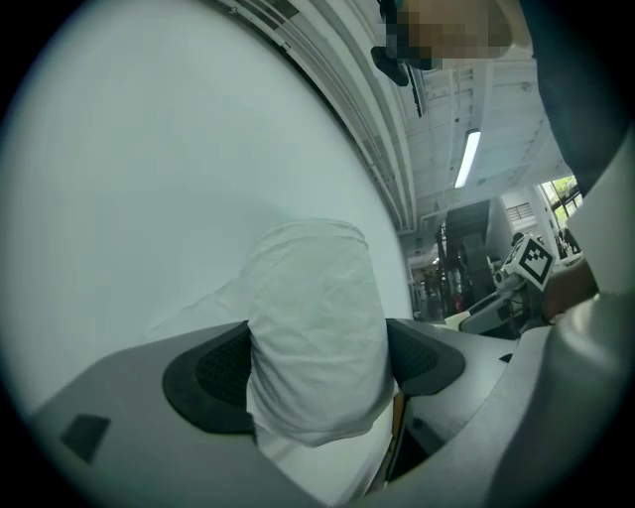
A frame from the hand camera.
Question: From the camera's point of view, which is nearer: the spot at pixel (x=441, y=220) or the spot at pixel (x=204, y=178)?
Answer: the spot at pixel (x=204, y=178)

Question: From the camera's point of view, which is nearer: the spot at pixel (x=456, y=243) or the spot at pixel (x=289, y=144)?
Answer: the spot at pixel (x=289, y=144)

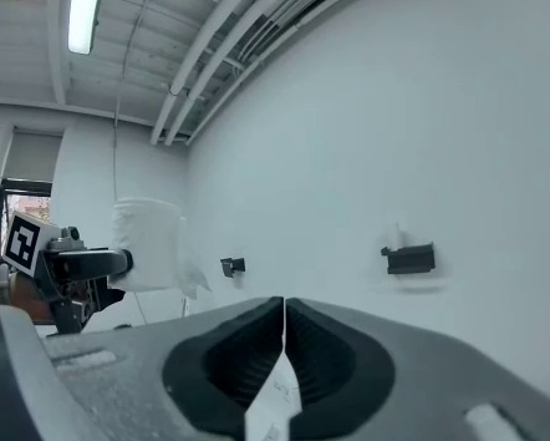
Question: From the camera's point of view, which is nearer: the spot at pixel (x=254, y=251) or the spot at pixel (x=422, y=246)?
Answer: the spot at pixel (x=422, y=246)

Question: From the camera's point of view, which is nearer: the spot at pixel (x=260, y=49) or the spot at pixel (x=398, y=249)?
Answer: the spot at pixel (x=398, y=249)

